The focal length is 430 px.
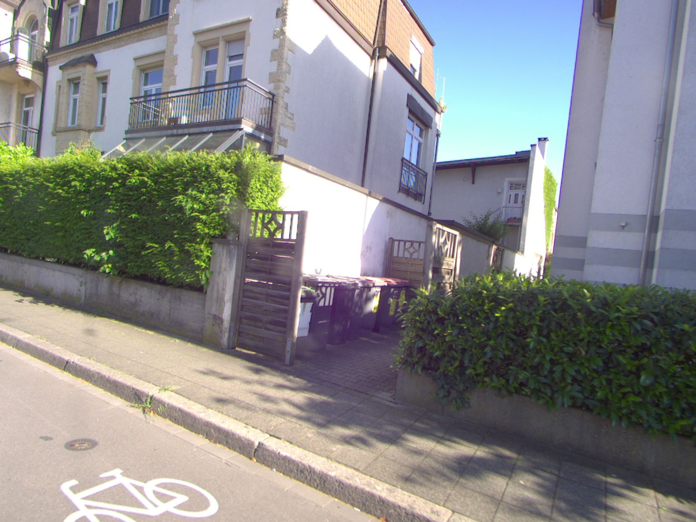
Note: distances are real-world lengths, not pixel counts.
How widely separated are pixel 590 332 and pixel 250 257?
154 inches

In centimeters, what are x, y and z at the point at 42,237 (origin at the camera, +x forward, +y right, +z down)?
(814, -589, -44)

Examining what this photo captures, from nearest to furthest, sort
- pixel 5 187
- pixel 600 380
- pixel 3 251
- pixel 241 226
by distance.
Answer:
pixel 600 380 < pixel 241 226 < pixel 5 187 < pixel 3 251

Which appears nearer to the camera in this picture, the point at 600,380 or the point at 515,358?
the point at 600,380

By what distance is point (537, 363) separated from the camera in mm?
3706

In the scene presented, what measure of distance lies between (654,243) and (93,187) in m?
9.68

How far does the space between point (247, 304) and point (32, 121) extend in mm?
20084

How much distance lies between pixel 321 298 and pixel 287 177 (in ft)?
6.16

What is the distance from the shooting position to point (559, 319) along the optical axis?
11.9ft

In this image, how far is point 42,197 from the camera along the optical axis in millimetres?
8105

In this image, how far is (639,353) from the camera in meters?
3.40

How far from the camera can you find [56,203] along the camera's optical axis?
7.74 meters

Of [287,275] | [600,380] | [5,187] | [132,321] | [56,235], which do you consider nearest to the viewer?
[600,380]

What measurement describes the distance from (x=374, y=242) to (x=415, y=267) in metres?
1.05

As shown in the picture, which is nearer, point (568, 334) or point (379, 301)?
point (568, 334)

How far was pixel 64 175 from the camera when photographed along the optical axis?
304 inches

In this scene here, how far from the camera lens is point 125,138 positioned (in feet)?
51.6

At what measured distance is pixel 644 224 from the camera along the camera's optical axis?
7665mm

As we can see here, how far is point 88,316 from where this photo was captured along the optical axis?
687cm

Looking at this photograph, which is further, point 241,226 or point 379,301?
point 379,301

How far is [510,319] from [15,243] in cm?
978

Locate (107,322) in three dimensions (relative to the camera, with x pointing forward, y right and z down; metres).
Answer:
(6.65, -3.79, 0.93)

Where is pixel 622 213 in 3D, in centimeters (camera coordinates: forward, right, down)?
(786, 494, -82)
